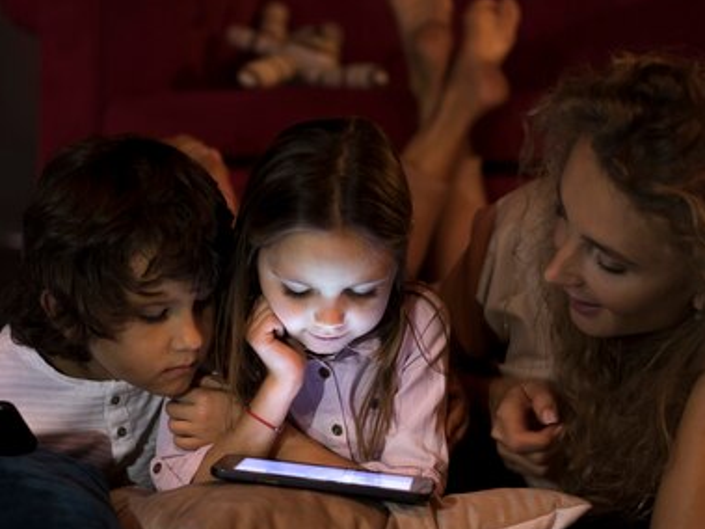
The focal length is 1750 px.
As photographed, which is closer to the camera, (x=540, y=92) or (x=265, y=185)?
(x=265, y=185)

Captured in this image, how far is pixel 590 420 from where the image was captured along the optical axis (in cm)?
192

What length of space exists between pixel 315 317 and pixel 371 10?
1942 millimetres

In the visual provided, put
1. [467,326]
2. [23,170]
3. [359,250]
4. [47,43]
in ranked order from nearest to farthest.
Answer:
[359,250] < [467,326] < [47,43] < [23,170]

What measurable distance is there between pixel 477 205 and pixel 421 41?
362 mm

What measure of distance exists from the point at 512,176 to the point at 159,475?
4.57 feet

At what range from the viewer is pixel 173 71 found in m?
3.33

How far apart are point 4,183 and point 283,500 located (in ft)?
10.3

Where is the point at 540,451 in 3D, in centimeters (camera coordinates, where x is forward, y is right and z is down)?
(192, 21, 21)

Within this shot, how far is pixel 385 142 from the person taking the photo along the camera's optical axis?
1.89 metres

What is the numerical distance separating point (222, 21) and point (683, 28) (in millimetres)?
917

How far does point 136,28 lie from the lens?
10.6 feet

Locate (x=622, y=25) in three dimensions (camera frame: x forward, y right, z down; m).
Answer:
(3.53, 0.54, -0.48)

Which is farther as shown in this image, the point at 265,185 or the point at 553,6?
the point at 553,6

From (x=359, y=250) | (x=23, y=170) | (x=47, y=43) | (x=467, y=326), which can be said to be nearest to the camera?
(x=359, y=250)

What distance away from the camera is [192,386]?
194 centimetres

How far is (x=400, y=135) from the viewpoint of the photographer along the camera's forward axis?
314 centimetres

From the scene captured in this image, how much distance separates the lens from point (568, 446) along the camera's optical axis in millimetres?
1927

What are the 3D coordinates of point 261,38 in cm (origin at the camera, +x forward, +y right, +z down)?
(351, -18, -45)

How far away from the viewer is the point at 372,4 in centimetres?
366

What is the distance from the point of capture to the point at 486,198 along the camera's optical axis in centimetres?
300

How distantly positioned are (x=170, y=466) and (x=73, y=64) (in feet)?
4.69

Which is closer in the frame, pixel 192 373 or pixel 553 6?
pixel 192 373
